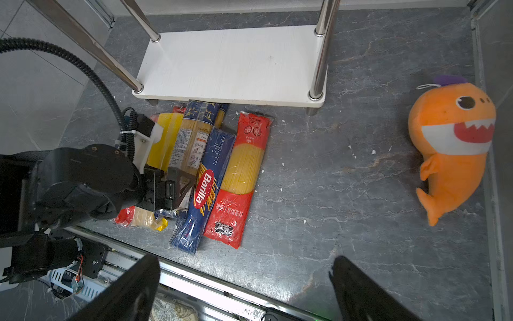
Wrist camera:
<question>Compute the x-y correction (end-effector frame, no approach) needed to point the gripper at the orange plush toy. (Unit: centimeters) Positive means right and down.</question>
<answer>34.2, -0.8</answer>
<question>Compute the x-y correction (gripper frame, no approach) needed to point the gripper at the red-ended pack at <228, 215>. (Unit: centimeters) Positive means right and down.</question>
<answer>-3.3, 18.9</answer>
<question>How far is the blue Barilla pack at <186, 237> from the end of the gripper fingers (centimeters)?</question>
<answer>32.4</answer>
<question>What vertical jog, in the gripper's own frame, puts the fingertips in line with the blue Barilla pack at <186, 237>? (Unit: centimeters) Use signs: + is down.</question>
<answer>21.7</answer>
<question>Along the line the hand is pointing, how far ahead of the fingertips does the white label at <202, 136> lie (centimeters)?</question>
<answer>33.3</answer>
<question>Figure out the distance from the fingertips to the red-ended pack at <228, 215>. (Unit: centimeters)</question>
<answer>30.5</answer>
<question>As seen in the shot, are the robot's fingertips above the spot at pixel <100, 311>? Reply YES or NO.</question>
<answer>YES.</answer>
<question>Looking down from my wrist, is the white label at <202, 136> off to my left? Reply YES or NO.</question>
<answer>YES.</answer>
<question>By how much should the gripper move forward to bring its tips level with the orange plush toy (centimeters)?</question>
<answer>22.5</answer>
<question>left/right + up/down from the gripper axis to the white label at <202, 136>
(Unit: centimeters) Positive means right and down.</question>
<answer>-9.6, 5.3</answer>
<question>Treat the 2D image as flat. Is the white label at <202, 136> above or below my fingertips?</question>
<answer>Above.</answer>
